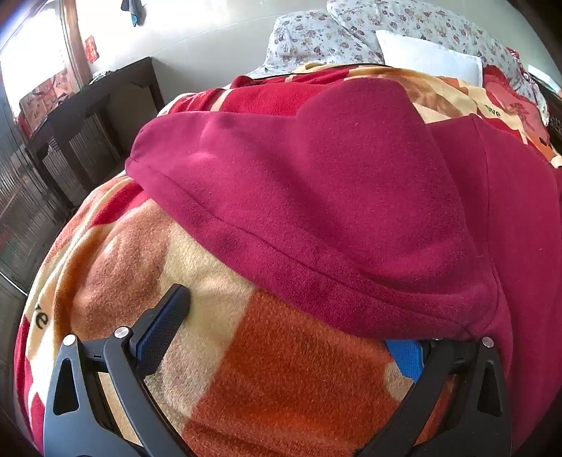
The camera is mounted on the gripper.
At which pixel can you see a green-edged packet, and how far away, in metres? No green-edged packet visible.
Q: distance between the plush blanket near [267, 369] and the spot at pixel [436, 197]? 0.11 metres.
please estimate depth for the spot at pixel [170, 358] 0.08 metres.
